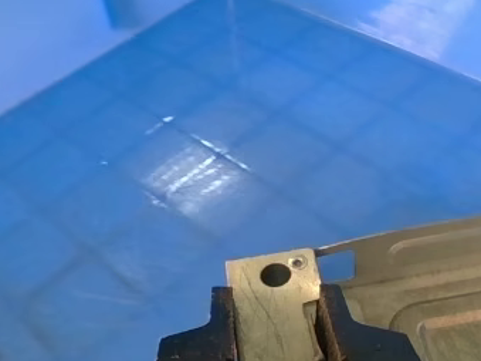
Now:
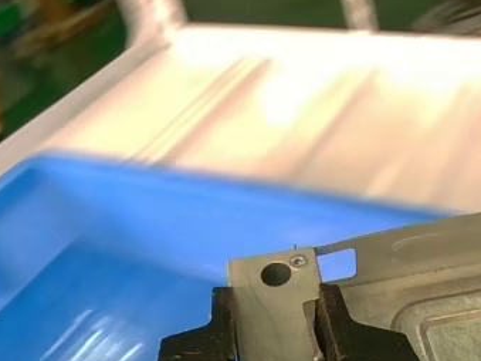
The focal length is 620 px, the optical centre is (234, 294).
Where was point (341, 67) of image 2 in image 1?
out of view
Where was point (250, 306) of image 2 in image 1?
moved
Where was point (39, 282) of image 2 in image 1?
[171, 22]
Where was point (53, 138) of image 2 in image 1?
out of view
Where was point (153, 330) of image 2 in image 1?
[331, 122]
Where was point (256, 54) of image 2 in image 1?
out of view
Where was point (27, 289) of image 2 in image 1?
[154, 29]
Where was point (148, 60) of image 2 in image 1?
out of view
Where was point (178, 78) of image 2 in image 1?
out of view
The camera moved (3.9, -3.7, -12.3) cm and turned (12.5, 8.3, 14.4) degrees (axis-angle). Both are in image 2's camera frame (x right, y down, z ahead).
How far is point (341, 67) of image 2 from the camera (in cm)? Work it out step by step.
Same point in image 1: out of view, so can't triangulate
Estimated depth ≈ 56.7 cm
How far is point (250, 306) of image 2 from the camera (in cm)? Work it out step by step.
Same point in image 1: it moved, so can't triangulate
Estimated depth ≈ 16.4 cm
